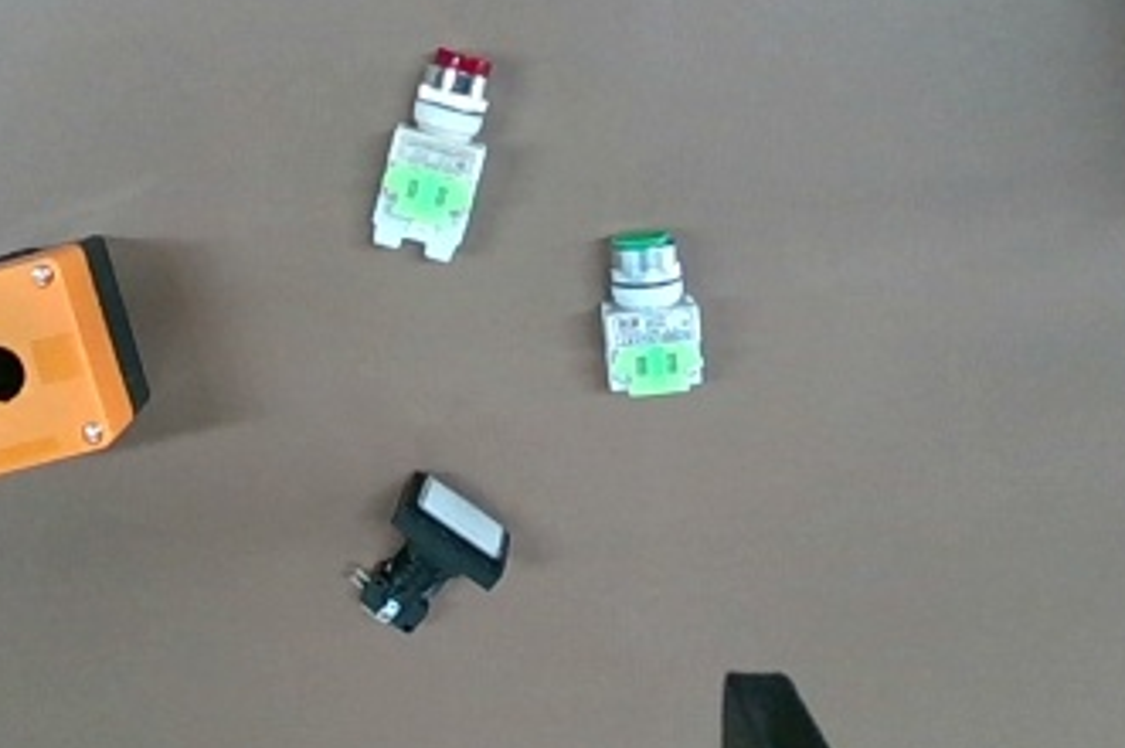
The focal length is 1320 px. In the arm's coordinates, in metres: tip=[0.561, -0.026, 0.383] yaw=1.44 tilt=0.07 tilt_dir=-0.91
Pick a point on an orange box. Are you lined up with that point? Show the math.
Orange box: pixel (18, 351)
Spot straight below the gripper: (447, 238)
Offset right in the image: about -0.162 m
Offset up in the image: about -0.035 m
Image right, in the arm's axes = (cos(yaw), sin(yaw)) = (cos(1.44), sin(1.44)) = (0.130, 0.991)
Image up, in the arm's axes = (-sin(yaw), cos(yaw)) = (-0.991, 0.130)
Move = offset right * image right + offset up * image up = -0.162 * (0.130, 0.991) + (-0.035) * (-0.991, 0.130) = (0.014, -0.165) m
Goal = tip + move = (0.561, -0.026) + (0.014, -0.165) = (0.575, -0.191) m
Length of the move = sqrt(0.014^2 + (-0.165)^2) = 0.166 m
Lined up (within 0.02 m)? 0.166 >= 0.02, so no
